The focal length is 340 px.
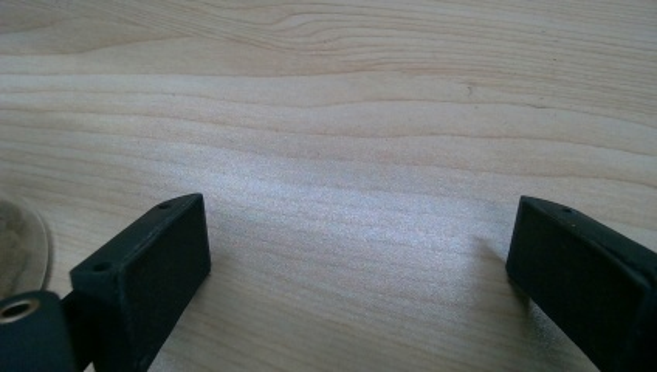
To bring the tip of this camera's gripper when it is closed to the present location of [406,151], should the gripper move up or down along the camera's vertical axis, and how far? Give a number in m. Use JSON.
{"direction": "up", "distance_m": 0.019}

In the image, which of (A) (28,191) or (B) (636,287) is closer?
(B) (636,287)

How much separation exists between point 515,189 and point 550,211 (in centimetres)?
3.9

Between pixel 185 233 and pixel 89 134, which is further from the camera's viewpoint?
pixel 89 134

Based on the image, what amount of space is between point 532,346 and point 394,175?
61 mm

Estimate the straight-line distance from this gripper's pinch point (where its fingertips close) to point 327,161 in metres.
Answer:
0.017

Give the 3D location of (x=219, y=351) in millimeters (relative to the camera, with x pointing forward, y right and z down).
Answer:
(87, -28, 43)

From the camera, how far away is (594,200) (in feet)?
0.354

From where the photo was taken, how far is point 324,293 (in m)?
0.094

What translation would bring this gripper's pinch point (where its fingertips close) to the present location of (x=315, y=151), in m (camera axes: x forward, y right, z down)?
(0.004, -0.013, -0.019)

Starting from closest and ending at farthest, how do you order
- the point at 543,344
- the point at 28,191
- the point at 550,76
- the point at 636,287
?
the point at 636,287 → the point at 543,344 → the point at 28,191 → the point at 550,76

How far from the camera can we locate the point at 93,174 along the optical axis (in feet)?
0.368

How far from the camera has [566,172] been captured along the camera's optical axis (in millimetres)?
113

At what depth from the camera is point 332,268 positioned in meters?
0.097

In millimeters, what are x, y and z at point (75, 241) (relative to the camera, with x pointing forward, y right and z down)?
(101, -77, 17)

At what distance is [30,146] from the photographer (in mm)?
118

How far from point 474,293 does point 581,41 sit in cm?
12.5

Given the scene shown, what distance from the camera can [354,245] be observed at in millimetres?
101

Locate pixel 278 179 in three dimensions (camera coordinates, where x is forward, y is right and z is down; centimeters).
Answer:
(11.2, -1.6, -0.2)

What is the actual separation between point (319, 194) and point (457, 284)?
0.049 metres

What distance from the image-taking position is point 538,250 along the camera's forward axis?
0.075 meters

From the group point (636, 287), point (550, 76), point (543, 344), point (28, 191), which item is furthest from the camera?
point (550, 76)

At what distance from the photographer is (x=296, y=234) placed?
0.336 feet

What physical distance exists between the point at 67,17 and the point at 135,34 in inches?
1.41

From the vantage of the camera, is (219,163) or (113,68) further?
(113,68)

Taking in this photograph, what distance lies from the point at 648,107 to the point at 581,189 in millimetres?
51

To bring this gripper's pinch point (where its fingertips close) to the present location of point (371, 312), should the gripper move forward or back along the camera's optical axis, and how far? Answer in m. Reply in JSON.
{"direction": "back", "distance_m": 0.021}
